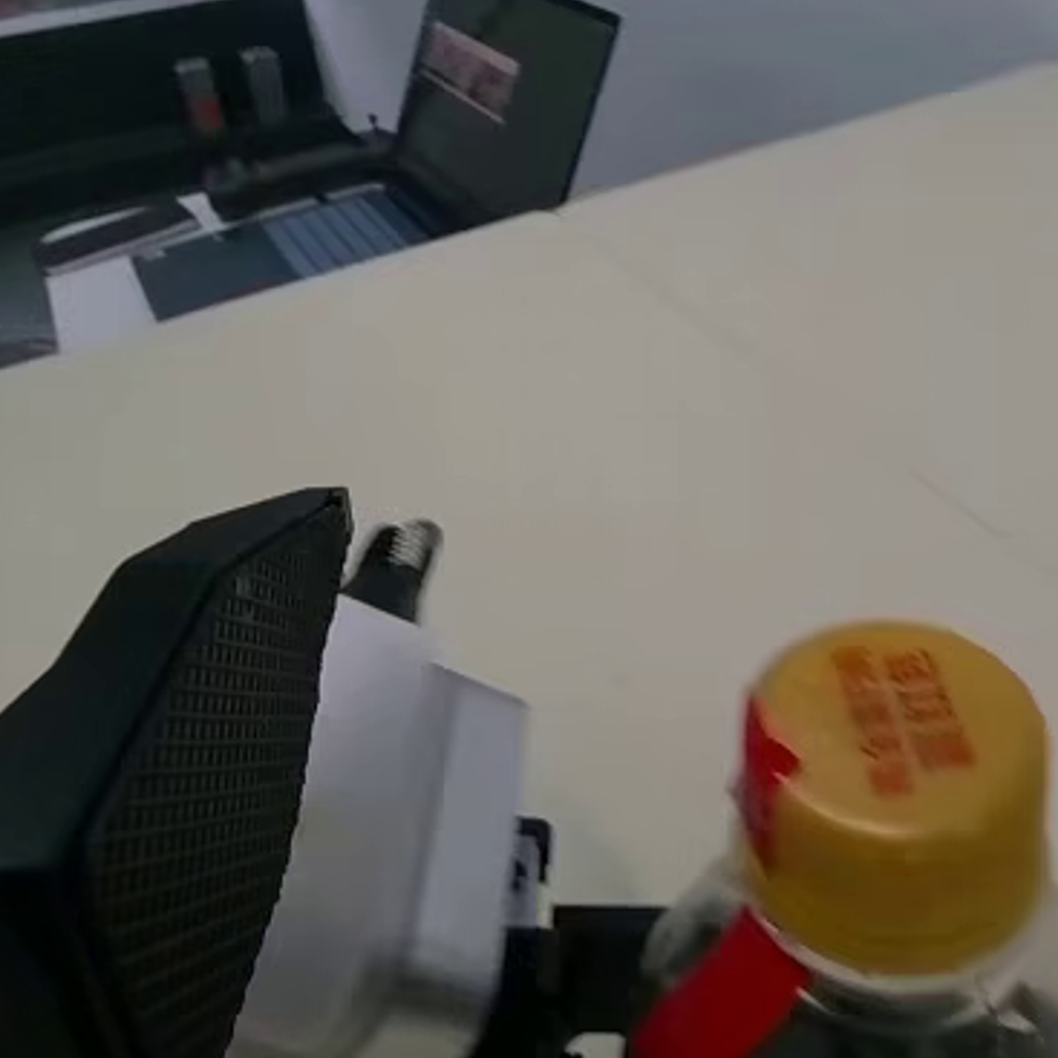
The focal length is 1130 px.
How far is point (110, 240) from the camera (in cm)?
94.2
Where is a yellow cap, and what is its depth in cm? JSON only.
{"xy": [895, 745], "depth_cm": 10.5}
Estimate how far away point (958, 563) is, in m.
0.390
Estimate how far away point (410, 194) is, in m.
0.971
